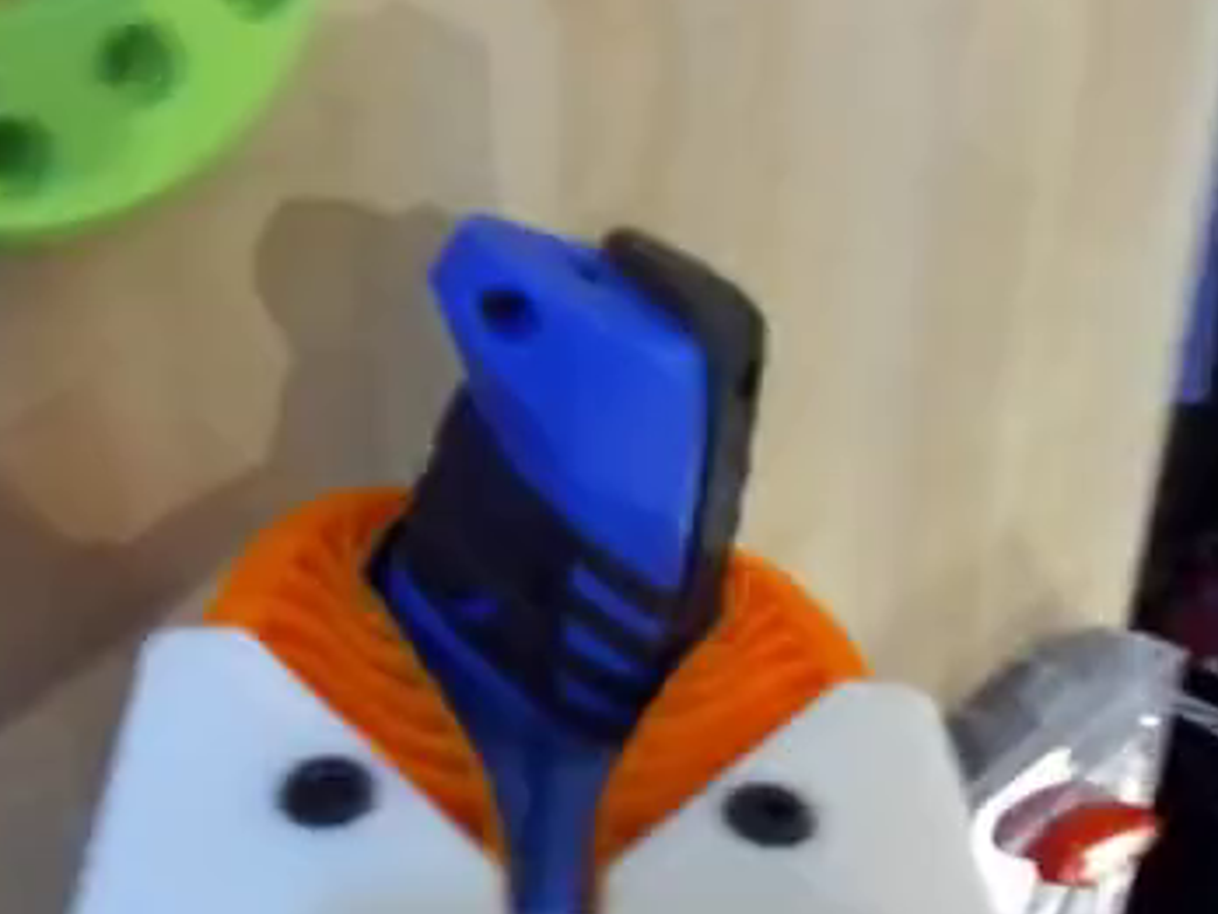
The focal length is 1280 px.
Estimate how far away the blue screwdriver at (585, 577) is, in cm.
17.7
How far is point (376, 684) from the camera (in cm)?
15.8
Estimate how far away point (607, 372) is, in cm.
16.7
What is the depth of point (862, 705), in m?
0.15
